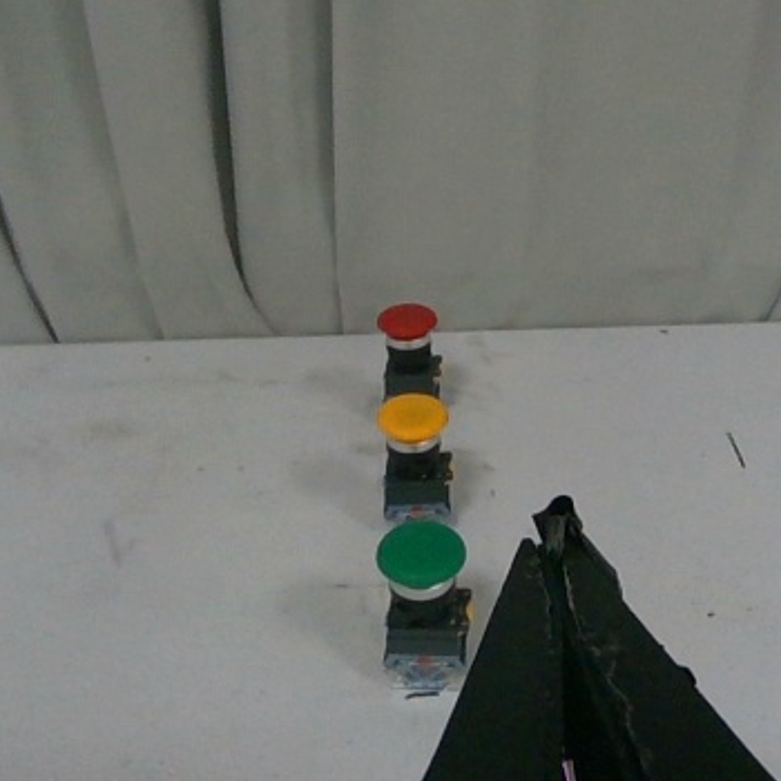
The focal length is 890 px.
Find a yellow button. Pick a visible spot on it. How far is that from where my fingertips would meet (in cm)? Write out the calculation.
Where the fingertips would meet: at (510, 556), depth ≈ 10.0 cm
Yellow button: at (411, 418), depth ≈ 46.6 cm
Ahead = object depth - fingertip depth = 46.6 - 10.0 = 36.6 cm
Right of the fingertips ≈ -2.3 cm
Down from the fingertips ≈ 1.0 cm
Total distance = √(ahead² + right² + down²) = √(36.6² + (-2.3)² + 1.0²) = 36.7 cm
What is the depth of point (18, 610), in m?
0.460
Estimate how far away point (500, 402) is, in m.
0.611
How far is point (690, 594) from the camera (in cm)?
45.5
